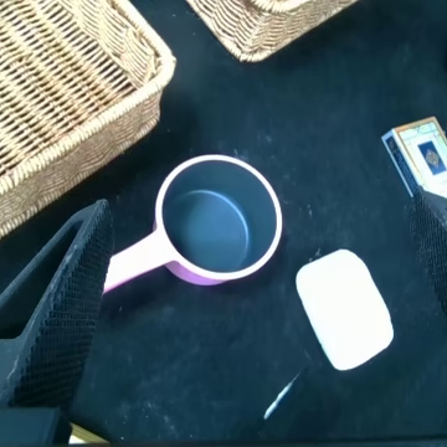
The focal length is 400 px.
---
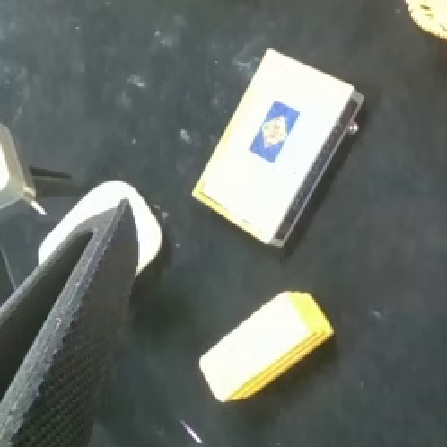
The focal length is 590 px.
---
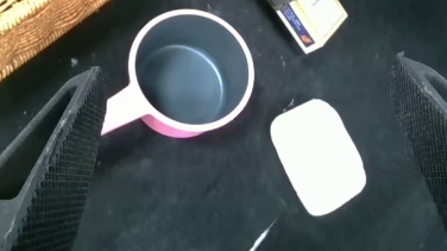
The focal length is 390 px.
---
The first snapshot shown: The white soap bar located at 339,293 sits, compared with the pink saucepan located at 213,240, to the right in the photo.
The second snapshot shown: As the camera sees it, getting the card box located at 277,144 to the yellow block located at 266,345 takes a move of 0.2 in to the left, 4.3 in down and 1.1 in back.
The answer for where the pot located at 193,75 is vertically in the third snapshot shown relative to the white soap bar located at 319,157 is up.
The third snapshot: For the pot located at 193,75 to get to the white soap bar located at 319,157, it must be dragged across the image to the right.
